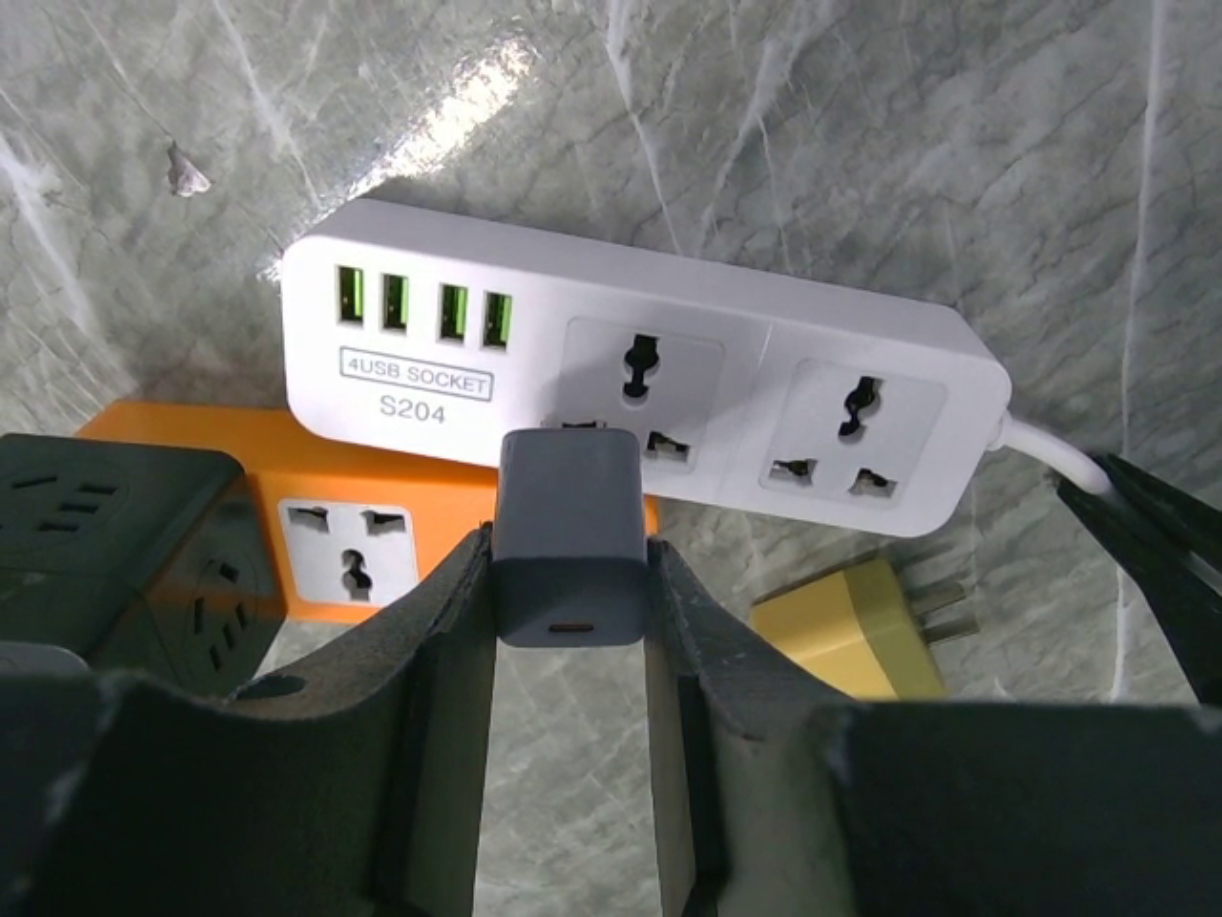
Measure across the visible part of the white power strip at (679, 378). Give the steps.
Physical span ≈ 15.8 cm
Endpoints: (283, 306), (995, 436)
Apparent span = √((995 - 283)² + (436 - 306)²) = 724 px
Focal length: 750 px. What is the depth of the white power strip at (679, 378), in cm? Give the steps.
Distance = focal length · physical span / apparent span = 750 · 15.8 / 724 = 16.4 cm
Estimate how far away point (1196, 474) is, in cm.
20.3
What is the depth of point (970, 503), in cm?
21.2
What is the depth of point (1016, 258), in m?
0.175
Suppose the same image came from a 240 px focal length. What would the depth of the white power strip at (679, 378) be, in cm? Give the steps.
Distance = focal length · physical span / apparent span = 240 · 15.8 / 724 = 5.2 cm
